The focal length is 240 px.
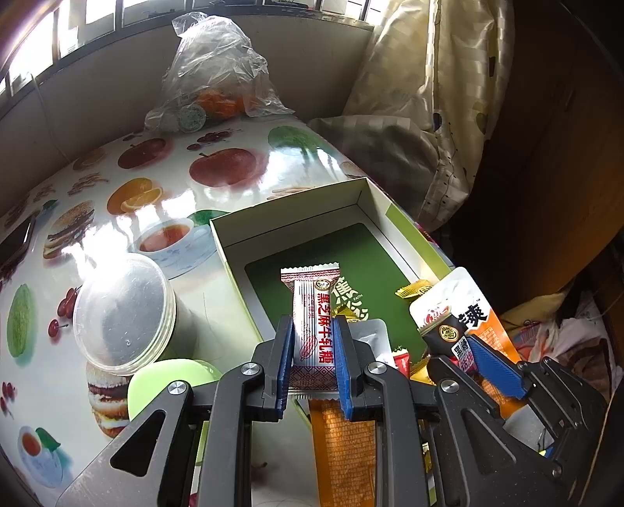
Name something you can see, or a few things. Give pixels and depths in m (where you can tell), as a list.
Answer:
- curtain (429, 98): 0.388 m
- open cardboard box (289, 203): 0.191 m
- clear lid (121, 308)
- white nougat bar (312, 312): 0.116 m
- fruit-print tablecloth (117, 187): 0.221 m
- light green lid (160, 375): 0.081 m

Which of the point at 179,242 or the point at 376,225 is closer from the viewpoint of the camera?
the point at 179,242

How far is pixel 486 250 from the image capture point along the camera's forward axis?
2.149ft

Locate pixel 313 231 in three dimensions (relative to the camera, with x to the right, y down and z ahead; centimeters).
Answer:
(0.3, -2.8, 21.2)

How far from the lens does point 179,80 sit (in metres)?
0.231

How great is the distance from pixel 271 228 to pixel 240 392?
0.492 ft

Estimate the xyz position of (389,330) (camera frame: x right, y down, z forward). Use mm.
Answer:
(60, 52, 170)

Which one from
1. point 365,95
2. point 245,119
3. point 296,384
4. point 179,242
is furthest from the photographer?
point 365,95

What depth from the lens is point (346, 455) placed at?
0.088 m

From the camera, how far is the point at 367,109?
1.647 feet

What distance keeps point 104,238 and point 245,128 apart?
0.830 feet

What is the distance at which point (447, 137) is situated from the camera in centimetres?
39.7

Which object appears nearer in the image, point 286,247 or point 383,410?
point 383,410

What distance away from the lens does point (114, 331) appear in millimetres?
87

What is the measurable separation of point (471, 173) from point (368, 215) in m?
0.432

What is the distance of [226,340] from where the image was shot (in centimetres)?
15.3

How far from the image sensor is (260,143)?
29.5 centimetres

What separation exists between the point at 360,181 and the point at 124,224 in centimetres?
24.4
